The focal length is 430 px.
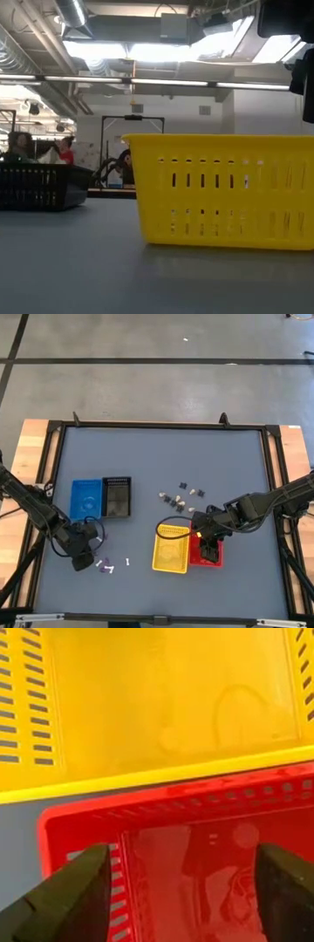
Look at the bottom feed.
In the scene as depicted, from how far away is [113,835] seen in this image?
210 mm

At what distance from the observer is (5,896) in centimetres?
24.5

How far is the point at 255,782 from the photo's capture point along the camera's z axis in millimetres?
148

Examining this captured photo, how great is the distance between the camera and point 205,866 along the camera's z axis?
0.678 ft

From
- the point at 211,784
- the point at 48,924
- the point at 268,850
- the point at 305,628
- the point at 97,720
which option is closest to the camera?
the point at 48,924

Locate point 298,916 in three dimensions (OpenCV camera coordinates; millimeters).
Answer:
(28, 26, 83)

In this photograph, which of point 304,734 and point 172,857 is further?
point 172,857

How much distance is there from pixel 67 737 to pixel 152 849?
76mm

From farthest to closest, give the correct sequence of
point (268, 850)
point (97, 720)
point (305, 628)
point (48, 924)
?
1. point (97, 720)
2. point (305, 628)
3. point (268, 850)
4. point (48, 924)

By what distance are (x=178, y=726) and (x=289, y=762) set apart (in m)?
0.08

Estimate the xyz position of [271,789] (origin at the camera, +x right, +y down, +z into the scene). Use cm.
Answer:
(4.2, 0.2, 15.8)

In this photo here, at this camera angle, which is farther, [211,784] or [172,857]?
[172,857]

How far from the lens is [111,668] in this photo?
22.4cm

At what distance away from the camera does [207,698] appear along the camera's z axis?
0.21 meters

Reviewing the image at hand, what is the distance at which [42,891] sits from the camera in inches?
2.93

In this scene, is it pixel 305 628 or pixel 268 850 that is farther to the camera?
pixel 305 628

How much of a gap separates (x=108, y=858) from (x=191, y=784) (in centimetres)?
6.6

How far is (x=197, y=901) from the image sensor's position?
8.15 inches

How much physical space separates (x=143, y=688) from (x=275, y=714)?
67mm

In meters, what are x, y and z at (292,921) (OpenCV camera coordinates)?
(0.027, 0.028, 0.086)

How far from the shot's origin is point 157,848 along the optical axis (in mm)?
214
